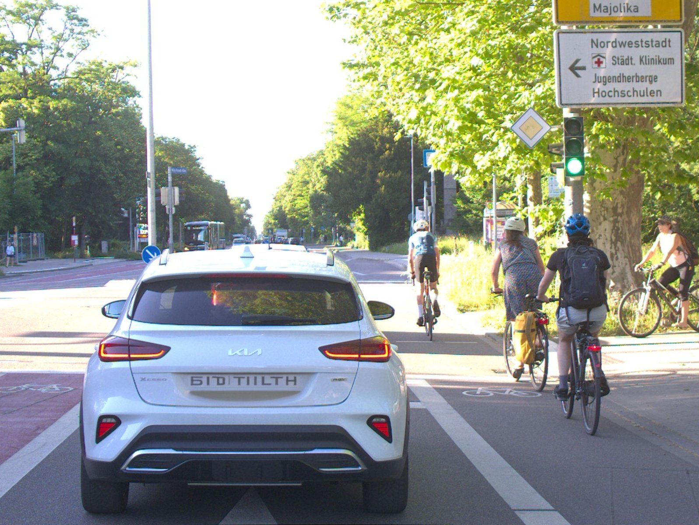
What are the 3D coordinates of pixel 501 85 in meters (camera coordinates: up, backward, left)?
(2.61, -22.36, -2.27)

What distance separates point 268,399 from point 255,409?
3.2 inches

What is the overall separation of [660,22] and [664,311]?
4089 millimetres

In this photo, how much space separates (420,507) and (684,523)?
151 cm

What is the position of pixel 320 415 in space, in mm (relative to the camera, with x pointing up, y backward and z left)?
(-765, -7532, 147)

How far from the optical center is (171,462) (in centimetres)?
745

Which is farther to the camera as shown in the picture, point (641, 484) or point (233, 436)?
point (641, 484)

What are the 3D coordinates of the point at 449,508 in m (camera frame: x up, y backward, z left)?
(-1.42, -8.76, -0.58)

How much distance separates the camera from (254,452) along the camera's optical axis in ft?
24.5

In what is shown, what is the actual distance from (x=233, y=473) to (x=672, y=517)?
8.87 ft

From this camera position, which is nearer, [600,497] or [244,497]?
[244,497]

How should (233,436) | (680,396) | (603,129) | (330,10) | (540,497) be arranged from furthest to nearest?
1. (330,10)
2. (603,129)
3. (680,396)
4. (540,497)
5. (233,436)

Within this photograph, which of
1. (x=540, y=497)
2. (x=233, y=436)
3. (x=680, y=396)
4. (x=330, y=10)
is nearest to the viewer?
(x=233, y=436)

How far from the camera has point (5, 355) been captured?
19.7 m

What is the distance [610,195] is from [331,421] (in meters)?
17.0

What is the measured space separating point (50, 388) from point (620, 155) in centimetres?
1156

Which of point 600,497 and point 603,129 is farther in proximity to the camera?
point 603,129

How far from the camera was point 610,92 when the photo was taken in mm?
20374

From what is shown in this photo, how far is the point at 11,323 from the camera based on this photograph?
26.4 meters

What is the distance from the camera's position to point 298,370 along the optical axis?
7.56 meters

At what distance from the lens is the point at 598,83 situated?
2036 cm

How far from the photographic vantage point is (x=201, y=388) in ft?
24.5

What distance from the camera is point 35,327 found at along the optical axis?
2490 cm
